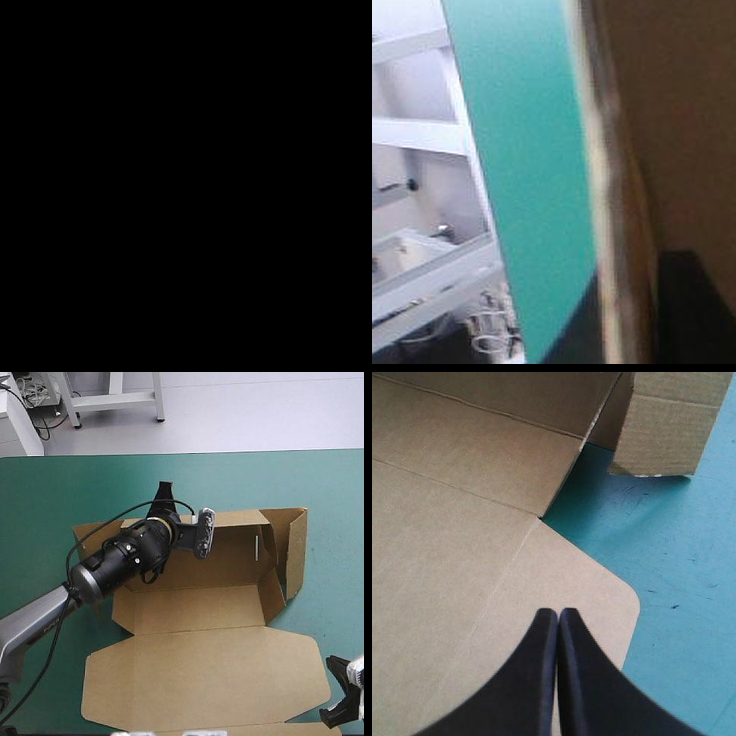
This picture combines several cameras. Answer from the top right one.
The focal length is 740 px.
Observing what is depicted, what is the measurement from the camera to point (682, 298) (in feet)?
0.326

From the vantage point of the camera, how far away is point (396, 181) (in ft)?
8.172

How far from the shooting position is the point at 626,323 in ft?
0.310

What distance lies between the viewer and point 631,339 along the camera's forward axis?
92mm

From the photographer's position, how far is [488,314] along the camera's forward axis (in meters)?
2.257

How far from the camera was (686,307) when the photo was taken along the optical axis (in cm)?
9.7
